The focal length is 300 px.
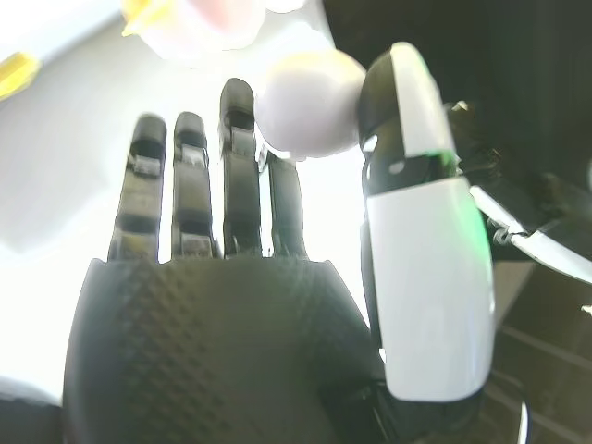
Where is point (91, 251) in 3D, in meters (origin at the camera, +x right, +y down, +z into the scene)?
(-0.226, 0.014, 0.314)

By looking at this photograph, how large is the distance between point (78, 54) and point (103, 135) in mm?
79

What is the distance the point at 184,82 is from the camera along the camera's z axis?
0.319 metres

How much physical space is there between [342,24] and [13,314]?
20.64 inches

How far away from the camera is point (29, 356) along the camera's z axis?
12.22 inches

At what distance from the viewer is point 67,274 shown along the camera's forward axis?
309 millimetres

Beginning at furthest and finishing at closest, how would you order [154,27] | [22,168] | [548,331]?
[548,331] > [22,168] > [154,27]

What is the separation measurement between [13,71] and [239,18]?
159mm

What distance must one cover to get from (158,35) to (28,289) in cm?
30.0

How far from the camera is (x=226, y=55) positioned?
0.331 metres

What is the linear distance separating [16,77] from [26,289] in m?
0.222

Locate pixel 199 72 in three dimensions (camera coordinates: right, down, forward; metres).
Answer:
(-0.110, -0.186, 0.323)

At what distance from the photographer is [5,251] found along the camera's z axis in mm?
276

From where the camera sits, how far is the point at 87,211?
305mm

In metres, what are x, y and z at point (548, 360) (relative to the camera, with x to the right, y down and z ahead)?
(1.831, 0.890, 2.041)

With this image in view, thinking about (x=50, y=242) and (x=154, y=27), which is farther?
(x=50, y=242)

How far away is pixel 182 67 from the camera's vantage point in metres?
0.315

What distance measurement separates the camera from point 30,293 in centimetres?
29.6

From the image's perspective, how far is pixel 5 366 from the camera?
0.992ft

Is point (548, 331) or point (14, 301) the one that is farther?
point (548, 331)

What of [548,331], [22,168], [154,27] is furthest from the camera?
[548,331]

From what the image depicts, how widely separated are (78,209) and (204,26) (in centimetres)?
26.1

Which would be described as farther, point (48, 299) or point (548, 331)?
point (548, 331)
